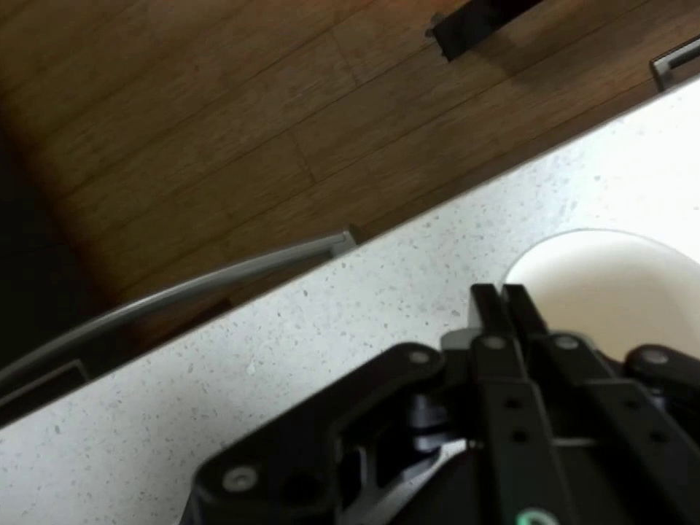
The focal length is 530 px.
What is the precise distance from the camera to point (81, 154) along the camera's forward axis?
4.616ft

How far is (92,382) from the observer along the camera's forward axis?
364mm

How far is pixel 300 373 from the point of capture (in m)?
0.322

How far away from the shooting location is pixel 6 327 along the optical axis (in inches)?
46.34

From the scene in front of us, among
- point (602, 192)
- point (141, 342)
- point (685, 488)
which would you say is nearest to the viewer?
point (685, 488)

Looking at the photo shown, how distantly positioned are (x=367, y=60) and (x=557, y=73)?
40.7 centimetres

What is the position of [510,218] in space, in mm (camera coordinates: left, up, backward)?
(-84, 23, -273)

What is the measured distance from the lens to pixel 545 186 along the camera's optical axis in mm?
265

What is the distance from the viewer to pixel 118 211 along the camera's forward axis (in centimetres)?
141.7

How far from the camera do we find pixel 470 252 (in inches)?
11.10

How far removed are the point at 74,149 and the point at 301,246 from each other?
1.235 m

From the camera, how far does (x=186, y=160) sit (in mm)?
1339

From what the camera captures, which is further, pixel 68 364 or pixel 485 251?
pixel 68 364

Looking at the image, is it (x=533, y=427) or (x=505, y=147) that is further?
(x=505, y=147)

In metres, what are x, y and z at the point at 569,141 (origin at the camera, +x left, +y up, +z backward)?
(-0.112, 0.062, -0.263)

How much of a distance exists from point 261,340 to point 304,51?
3.374 feet

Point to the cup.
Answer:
[644,306]

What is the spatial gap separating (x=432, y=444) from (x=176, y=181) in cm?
133.3
